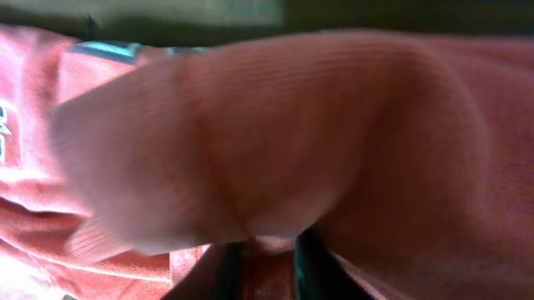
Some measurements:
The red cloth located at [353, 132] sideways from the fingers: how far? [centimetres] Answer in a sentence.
The sideways correction needed to align the end effector with the red cloth located at [353, 132] is 2.4cm to the right.
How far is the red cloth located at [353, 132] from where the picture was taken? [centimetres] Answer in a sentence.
The image puts the red cloth located at [353, 132] at a depth of 7.4cm.
